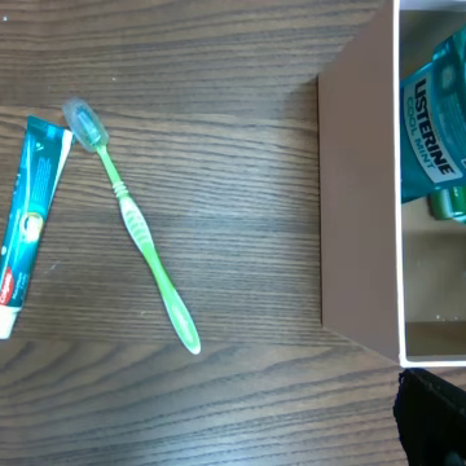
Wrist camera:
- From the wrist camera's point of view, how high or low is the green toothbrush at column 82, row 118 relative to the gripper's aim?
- Roughly 20 millimeters up.
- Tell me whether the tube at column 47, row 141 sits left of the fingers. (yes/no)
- Yes
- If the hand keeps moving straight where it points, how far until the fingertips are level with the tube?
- The tube is 203 millimeters ahead.
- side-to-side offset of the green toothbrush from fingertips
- From here, 72 millimeters left.
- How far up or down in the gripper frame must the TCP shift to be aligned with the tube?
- Offset is 6 millimeters up.
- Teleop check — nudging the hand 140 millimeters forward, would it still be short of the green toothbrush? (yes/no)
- Yes
